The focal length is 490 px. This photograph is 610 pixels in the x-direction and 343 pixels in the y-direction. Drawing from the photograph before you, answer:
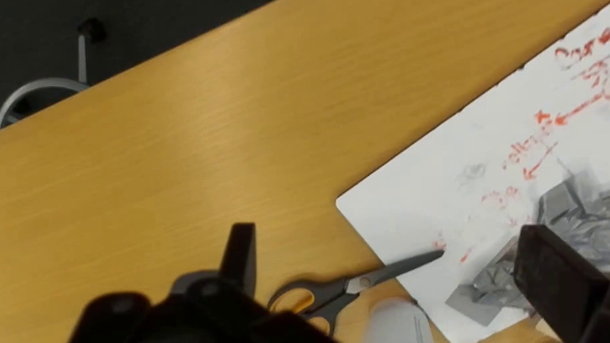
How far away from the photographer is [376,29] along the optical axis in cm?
41.6

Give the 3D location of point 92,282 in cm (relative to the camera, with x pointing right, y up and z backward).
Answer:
(-25.1, -13.1, -57.2)

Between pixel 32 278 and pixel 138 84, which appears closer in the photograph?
pixel 138 84

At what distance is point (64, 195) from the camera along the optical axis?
0.539m

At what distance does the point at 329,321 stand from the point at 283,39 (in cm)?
28.8

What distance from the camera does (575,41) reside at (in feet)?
1.262

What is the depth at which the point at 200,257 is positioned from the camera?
528mm

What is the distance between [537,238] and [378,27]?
30.3cm

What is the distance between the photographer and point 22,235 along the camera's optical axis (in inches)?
22.46

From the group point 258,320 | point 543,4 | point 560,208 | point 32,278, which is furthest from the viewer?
point 32,278

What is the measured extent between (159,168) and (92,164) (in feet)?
0.255

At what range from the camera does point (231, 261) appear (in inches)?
5.10

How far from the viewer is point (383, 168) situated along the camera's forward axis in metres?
0.451

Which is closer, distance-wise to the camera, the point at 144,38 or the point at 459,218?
the point at 459,218

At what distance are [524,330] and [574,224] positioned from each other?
0.400 feet

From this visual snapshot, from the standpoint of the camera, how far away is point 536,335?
1.571ft

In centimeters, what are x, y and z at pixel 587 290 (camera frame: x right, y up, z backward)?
(7.2, -3.0, -12.6)

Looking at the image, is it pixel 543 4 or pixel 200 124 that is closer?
pixel 543 4

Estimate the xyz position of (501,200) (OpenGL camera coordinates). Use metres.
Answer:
(0.175, -0.026, -0.439)

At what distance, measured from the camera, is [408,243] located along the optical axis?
0.470 meters

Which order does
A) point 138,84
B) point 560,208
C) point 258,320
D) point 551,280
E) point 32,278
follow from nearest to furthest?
point 258,320, point 551,280, point 560,208, point 138,84, point 32,278

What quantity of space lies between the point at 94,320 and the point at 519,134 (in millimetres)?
393

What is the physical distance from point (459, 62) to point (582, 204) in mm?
162
